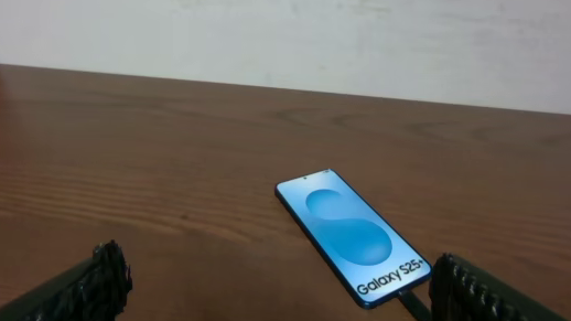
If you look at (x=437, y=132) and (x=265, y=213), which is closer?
(x=265, y=213)

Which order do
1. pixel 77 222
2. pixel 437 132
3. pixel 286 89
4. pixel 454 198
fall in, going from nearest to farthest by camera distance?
pixel 77 222, pixel 454 198, pixel 437 132, pixel 286 89

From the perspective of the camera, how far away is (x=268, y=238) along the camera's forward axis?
32.9 cm

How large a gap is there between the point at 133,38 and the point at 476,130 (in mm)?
561

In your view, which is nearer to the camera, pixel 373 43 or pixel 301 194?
pixel 301 194

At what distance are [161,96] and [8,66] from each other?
31.4 cm

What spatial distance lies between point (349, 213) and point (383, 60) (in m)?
0.33

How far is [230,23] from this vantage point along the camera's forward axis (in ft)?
1.84

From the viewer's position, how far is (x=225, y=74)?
0.61 meters

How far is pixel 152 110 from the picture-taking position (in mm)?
516

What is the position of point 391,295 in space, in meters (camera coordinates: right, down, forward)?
(0.082, 0.104, 0.282)

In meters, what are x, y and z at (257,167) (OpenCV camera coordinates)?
(-0.033, 0.007, 0.419)

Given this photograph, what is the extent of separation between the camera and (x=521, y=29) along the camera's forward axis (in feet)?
1.78

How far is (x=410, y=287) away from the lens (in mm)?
290

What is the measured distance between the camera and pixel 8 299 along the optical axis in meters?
0.26

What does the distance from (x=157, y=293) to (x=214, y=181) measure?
5.62 inches

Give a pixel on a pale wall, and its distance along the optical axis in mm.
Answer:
(298, 13), 546 mm

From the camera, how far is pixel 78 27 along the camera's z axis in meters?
0.58
